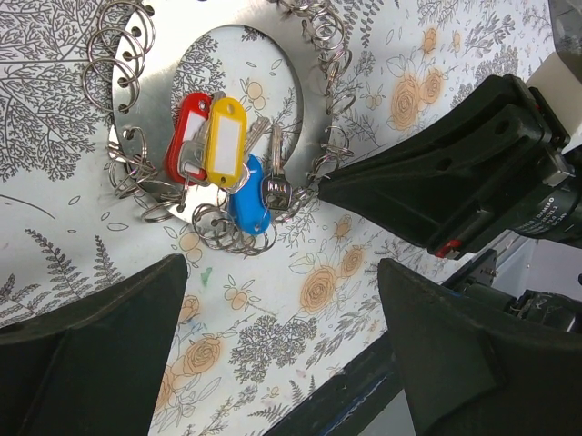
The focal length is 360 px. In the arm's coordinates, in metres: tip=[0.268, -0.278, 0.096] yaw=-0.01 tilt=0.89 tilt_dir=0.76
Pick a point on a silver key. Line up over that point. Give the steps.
Silver key: at (275, 188)
Where the gripper would land: (196, 223)
Error right in the image ≈ 0.047 m
Error up in the image ≈ 0.015 m
Image right, in the arm's axes = (cos(yaw), sin(yaw)) = (cos(-0.01), sin(-0.01)) = (1.000, -0.010)
Image up, in the arm's axes = (-sin(yaw), cos(yaw)) = (0.010, 1.000)
Move = error right * image right + error up * image up = 0.047 * (1.000, -0.010) + 0.015 * (0.010, 1.000) = (0.047, 0.015) m
Target = tip + move = (0.268, -0.278) + (0.047, 0.015) = (0.315, -0.263) m
Length of the move = sqrt(0.047^2 + 0.015^2) = 0.049 m
Lined up before the move (within 0.02 m)? 0.049 >= 0.02, so no
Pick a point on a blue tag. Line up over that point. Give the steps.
Blue tag: at (247, 209)
Where the gripper would land: (196, 223)
Error right in the image ≈ 0.026 m
Error up in the image ≈ 0.006 m
Image right, in the arm's axes = (cos(yaw), sin(yaw)) = (cos(-0.01), sin(-0.01)) = (1.000, -0.010)
Image up, in the arm's axes = (-sin(yaw), cos(yaw)) = (0.010, 1.000)
Move = error right * image right + error up * image up = 0.026 * (1.000, -0.010) + 0.006 * (0.010, 1.000) = (0.026, 0.006) m
Target = tip + move = (0.268, -0.278) + (0.026, 0.006) = (0.294, -0.272) m
Length of the move = sqrt(0.026^2 + 0.006^2) = 0.027 m
Lined up before the move (within 0.02 m)? 0.027 >= 0.02, so no
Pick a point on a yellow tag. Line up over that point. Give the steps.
Yellow tag: at (225, 149)
Where the gripper would land: (196, 223)
Error right in the image ≈ 0.016 m
Error up in the image ≈ 0.041 m
Image right, in the arm's axes = (cos(yaw), sin(yaw)) = (cos(-0.01), sin(-0.01)) = (1.000, -0.010)
Image up, in the arm's axes = (-sin(yaw), cos(yaw)) = (0.010, 1.000)
Move = error right * image right + error up * image up = 0.016 * (1.000, -0.010) + 0.041 * (0.010, 1.000) = (0.016, 0.041) m
Target = tip + move = (0.268, -0.278) + (0.016, 0.041) = (0.284, -0.237) m
Length of the move = sqrt(0.016^2 + 0.041^2) = 0.044 m
Lined up before the move (within 0.02 m)? 0.044 >= 0.02, so no
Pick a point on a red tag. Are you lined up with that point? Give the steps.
Red tag: at (195, 109)
Where the gripper would land: (196, 223)
Error right in the image ≈ 0.002 m
Error up in the image ≈ 0.062 m
Image right, in the arm's axes = (cos(yaw), sin(yaw)) = (cos(-0.01), sin(-0.01)) = (1.000, -0.010)
Image up, in the arm's axes = (-sin(yaw), cos(yaw)) = (0.010, 1.000)
Move = error right * image right + error up * image up = 0.002 * (1.000, -0.010) + 0.062 * (0.010, 1.000) = (0.003, 0.062) m
Target = tip + move = (0.268, -0.278) + (0.003, 0.062) = (0.271, -0.216) m
Length of the move = sqrt(0.003^2 + 0.062^2) = 0.062 m
Lined up (within 0.02 m)? 0.062 >= 0.02, so no
